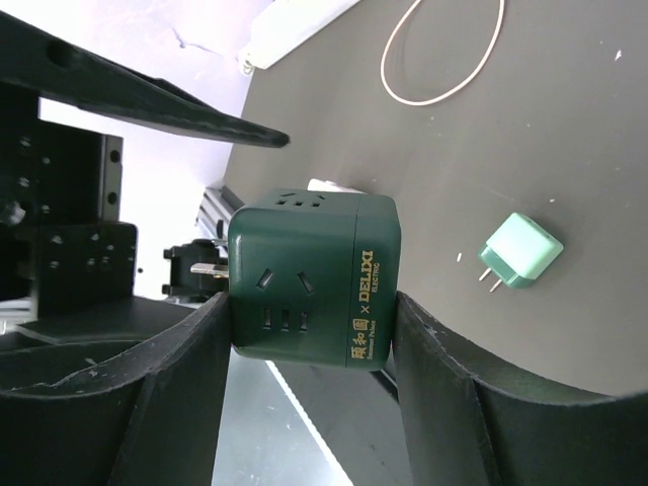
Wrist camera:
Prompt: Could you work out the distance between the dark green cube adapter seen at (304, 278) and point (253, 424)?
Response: Straight line: 56 centimetres.

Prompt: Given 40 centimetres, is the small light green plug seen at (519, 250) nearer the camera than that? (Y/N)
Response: Y.

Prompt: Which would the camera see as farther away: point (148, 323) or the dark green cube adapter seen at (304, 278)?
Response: It would be point (148, 323).

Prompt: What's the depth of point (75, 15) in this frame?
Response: Its depth is about 61 centimetres.

